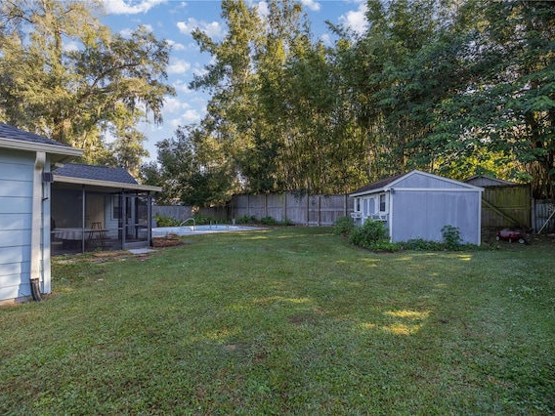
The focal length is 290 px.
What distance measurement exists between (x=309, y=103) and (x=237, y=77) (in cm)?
665

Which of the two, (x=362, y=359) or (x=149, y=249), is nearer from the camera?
(x=362, y=359)

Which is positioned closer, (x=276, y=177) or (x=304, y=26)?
(x=304, y=26)

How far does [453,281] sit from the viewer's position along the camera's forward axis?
440cm

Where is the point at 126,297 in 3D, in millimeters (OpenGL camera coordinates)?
(-1938, -1146, -3626)

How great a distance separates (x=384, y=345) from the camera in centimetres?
245

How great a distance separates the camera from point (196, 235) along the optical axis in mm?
11250

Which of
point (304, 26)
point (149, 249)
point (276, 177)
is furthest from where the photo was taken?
point (276, 177)

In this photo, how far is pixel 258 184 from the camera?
1738 centimetres

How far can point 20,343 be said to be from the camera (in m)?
2.40

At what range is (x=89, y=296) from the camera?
368 cm

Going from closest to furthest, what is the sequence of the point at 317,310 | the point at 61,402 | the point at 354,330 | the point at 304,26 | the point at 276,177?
the point at 61,402 → the point at 354,330 → the point at 317,310 → the point at 304,26 → the point at 276,177

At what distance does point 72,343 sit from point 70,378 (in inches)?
23.1

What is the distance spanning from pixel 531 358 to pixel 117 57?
1818 centimetres

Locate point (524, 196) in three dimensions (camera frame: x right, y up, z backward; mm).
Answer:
(8621, 394, -10295)

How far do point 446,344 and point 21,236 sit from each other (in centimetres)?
474

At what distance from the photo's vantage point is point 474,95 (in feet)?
25.9

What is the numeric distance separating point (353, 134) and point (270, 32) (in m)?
8.39

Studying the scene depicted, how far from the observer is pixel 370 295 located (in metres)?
3.74

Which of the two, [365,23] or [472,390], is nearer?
[472,390]

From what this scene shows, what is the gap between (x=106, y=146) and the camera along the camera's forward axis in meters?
18.5

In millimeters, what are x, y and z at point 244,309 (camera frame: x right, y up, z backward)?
(-372, -1138, -3221)

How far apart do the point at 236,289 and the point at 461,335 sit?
102 inches
